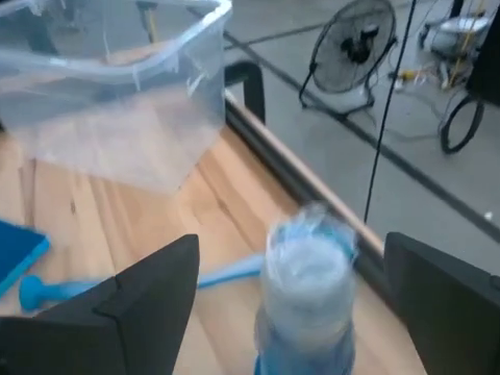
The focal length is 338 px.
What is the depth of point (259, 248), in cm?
30.7
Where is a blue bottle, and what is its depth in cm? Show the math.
Pixel: (308, 287)
Opposite edges: (261, 289), (354, 290)
Size in the image = sqrt((354 - 261)^2 + (290 - 289)^2) = 93 px
Real size: about 2.9 cm
Depth = focal length * real size / size in the image = 338 * 2.9 / 93 = 10.5 cm
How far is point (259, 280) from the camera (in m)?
0.283
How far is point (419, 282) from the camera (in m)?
0.086
